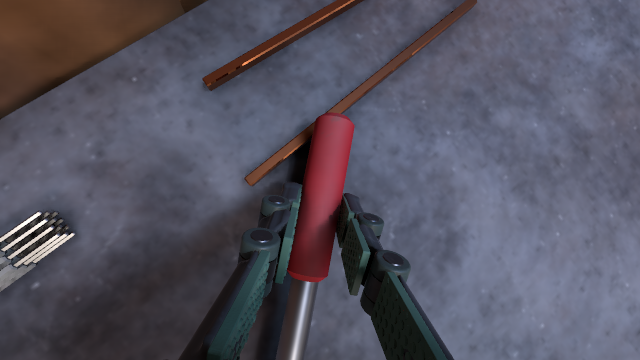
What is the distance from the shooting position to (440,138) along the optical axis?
23.1 centimetres

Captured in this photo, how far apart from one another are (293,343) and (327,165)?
0.11 m

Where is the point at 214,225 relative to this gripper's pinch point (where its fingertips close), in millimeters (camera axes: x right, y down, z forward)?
(-79, 11, 32)

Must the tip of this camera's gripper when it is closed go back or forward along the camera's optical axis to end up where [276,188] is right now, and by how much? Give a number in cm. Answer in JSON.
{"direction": "forward", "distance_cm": 4.1}

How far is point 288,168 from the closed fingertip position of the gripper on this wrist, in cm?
6.0

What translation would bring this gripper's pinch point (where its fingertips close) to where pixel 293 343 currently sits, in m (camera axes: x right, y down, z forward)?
(-0.015, 0.074, -0.009)

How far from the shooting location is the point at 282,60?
223 mm

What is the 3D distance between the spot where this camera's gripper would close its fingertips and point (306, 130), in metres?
0.07

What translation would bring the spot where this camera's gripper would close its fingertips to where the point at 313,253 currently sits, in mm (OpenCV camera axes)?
(-3, 21, -7)

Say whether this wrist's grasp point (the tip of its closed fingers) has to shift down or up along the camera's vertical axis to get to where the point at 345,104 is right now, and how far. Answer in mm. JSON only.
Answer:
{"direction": "up", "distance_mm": 84}

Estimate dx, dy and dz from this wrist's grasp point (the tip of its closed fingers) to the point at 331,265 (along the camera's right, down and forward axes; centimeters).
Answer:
(1.0, 4.3, 3.9)

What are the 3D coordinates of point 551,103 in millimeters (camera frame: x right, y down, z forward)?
(216, -71, 248)

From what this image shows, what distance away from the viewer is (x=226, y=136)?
0.21 meters

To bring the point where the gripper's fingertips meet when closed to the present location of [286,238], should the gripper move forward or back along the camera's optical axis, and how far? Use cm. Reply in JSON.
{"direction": "back", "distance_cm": 5.5}

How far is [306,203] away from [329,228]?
21mm

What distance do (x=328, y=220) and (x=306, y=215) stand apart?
14mm

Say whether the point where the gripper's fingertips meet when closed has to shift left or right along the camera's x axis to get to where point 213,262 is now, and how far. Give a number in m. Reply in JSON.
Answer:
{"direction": "left", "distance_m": 0.078}

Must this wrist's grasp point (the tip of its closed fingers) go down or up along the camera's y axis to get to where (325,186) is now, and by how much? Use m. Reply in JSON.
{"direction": "up", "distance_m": 0.019}

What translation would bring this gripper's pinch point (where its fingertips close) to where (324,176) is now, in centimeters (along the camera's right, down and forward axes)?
(0.3, -2.6, 0.0)

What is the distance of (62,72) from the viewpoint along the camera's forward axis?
0.24 metres
